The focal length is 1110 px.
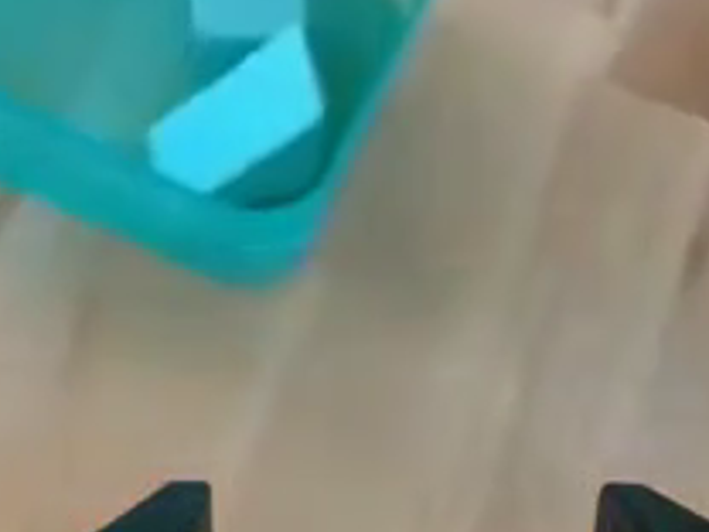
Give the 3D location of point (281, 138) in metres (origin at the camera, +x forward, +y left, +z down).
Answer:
(0.283, 0.019, -0.032)

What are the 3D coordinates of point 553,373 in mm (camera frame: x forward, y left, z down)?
(299, -53, 29)

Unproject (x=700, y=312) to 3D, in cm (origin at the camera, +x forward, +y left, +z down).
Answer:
(31.0, -9.6, 1.3)

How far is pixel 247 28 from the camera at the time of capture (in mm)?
295

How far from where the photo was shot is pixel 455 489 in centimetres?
28.4

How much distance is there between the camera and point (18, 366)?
0.287 m

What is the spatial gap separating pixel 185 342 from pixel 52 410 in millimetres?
39

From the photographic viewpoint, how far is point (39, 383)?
28.6 centimetres

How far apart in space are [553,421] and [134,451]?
111 mm

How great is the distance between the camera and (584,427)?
29.4cm

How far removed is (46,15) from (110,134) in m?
0.044

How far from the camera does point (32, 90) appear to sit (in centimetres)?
31.7

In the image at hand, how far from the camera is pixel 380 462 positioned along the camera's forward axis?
0.937 feet

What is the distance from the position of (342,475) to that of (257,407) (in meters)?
0.029

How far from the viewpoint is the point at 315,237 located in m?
0.308

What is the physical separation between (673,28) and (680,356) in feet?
0.345

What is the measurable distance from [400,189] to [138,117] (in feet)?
0.253

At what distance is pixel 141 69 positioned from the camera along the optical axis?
322mm

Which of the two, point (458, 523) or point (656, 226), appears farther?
point (656, 226)
